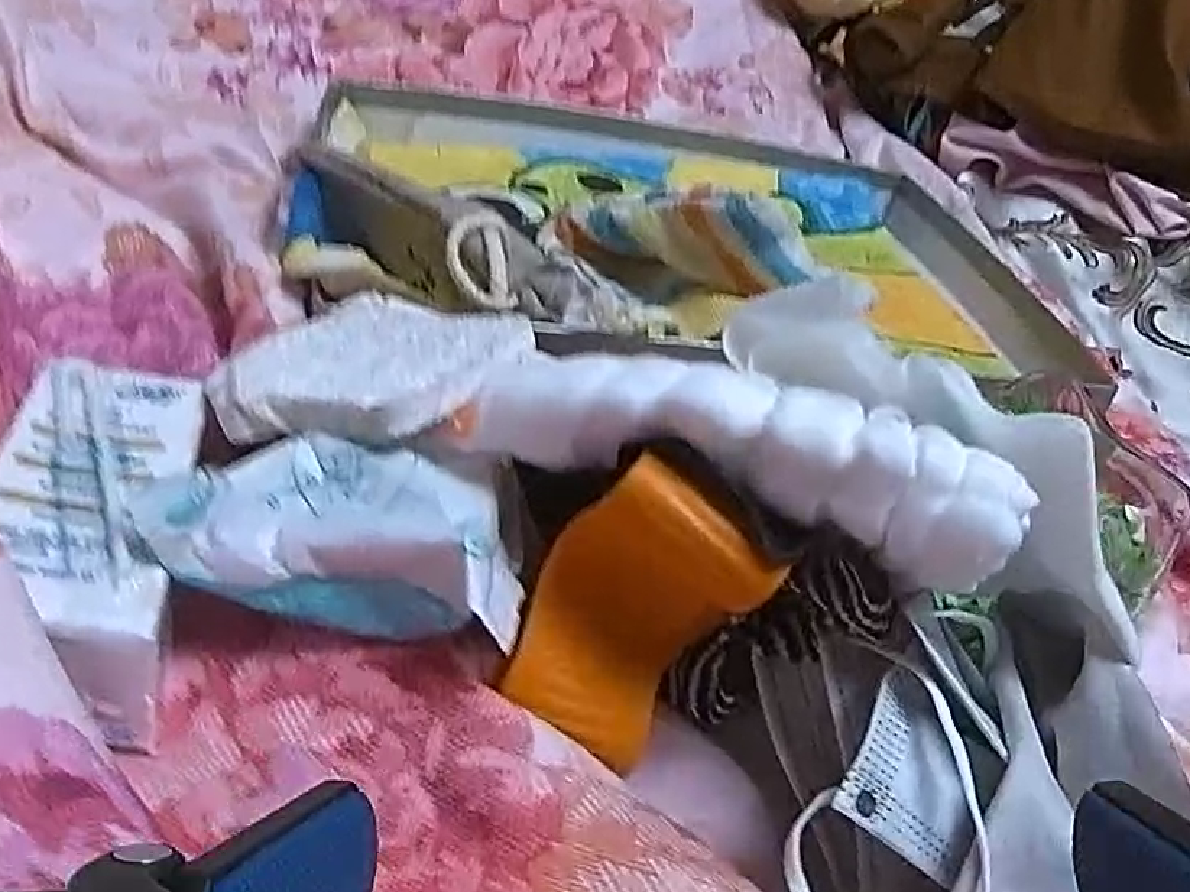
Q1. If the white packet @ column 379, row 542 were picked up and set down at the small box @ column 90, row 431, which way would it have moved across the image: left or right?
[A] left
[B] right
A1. [A]

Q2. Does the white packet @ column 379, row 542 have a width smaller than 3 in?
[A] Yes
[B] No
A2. [A]

